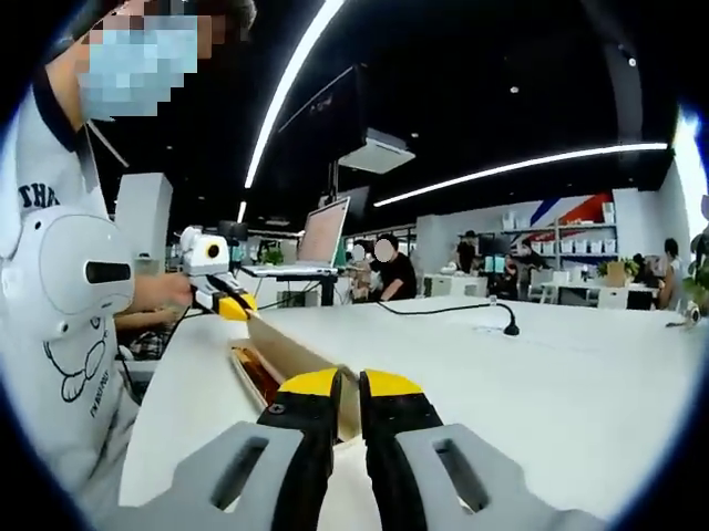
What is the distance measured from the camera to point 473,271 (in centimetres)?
398.6

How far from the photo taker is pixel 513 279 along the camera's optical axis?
342.9 cm

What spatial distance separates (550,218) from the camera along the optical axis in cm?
348.5

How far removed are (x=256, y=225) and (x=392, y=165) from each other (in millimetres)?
3647

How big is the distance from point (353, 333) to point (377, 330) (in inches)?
2.39

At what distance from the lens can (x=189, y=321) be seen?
16.68 inches

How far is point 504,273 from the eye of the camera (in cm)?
346.2

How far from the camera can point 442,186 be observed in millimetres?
4089

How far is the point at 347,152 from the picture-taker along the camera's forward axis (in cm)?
67.8

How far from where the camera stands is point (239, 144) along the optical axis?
315.9 cm

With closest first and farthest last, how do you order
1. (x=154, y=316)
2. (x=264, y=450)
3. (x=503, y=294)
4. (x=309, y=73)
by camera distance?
(x=264, y=450) → (x=154, y=316) → (x=309, y=73) → (x=503, y=294)

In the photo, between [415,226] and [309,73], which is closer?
[309,73]

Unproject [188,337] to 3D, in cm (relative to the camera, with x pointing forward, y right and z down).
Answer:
(32.3, -28.5, 12.8)

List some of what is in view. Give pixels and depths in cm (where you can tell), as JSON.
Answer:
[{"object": "plug", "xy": [509, 329], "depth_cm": 39.3}, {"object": "person", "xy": [98, 382]}, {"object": "laptop", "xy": [324, 235], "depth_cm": 83.3}]

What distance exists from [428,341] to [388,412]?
36.5 cm

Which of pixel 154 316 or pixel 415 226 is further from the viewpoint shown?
pixel 415 226

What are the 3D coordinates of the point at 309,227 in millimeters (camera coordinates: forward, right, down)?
(992, -182, -163)

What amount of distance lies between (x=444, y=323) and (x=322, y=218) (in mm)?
585
